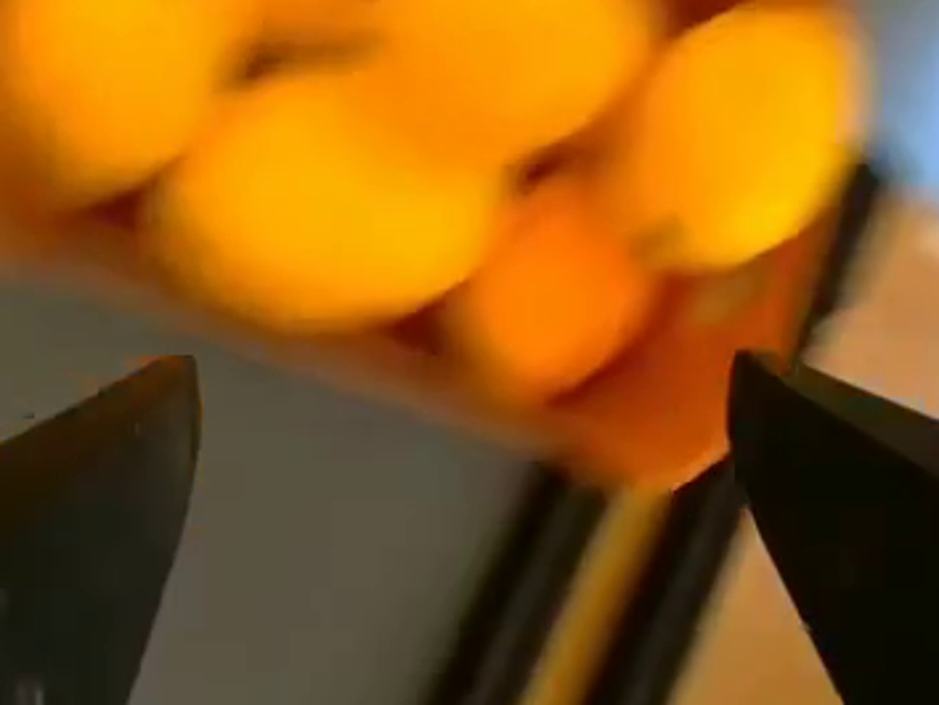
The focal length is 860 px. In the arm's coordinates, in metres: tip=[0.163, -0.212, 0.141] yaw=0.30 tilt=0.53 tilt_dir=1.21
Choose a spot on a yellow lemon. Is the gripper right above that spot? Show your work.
Yellow lemon: at (316, 229)
Where the gripper would land: (234, 348)
Error right in the image ≈ 0.007 m
Error up in the image ≈ 0.030 m
Image right, in the arm's axes = (cos(yaw), sin(yaw)) = (cos(0.30), sin(0.30)) = (0.955, 0.296)
Image up, in the arm's axes = (-sin(yaw), cos(yaw)) = (-0.296, 0.955)
Move = error right × image right + error up × image up = 0.007 × (0.955, 0.296) + 0.030 × (-0.296, 0.955) = (-0.002, 0.031) m
Goal = tip + move = (0.163, -0.212) + (-0.002, 0.031) = (0.161, -0.181) m
Length of the move = √((-0.002)² + 0.031²) = 0.031 m
Lined up (within 0.02 m)? 0.031 ≥ 0.02, so no
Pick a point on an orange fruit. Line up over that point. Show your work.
Orange fruit: at (730, 144)
Where the gripper would land: (234, 348)
Error right in the image ≈ 0.115 m
Error up in the image ≈ 0.054 m
Image right, in the arm's axes = (cos(yaw), sin(yaw)) = (cos(0.30), sin(0.30)) = (0.955, 0.296)
Image up, in the arm's axes = (-sin(yaw), cos(yaw)) = (-0.296, 0.955)
Move = error right × image right + error up × image up = 0.115 × (0.955, 0.296) + 0.054 × (-0.296, 0.955) = (0.094, 0.086) m
Goal = tip + move = (0.163, -0.212) + (0.094, 0.086) = (0.257, -0.126) m
Length of the move = √(0.094² + 0.086²) = 0.127 m
Already lined up (within 0.02 m)? 0.127 ≥ 0.02, so no
